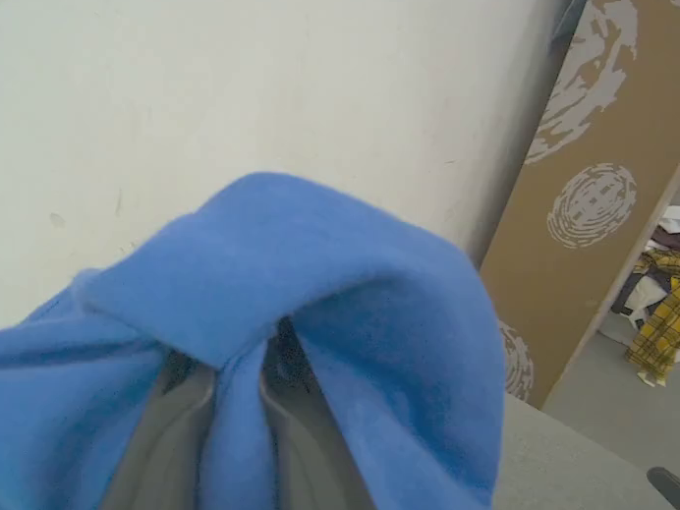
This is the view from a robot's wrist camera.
Give the pixel coordinates of the tall brown board. (609, 152)
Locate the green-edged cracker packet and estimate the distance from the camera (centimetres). No green-edged cracker packet in this image.
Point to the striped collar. No striped collar in view.
If I'm looking through this camera, how far away is the point at (532, 509)? (Unit: centimetres) 53.4cm.
How far is the point at (565, 140) beyond the point at (271, 156) as seen from the camera? (Unit: centimetres) 42.6cm.
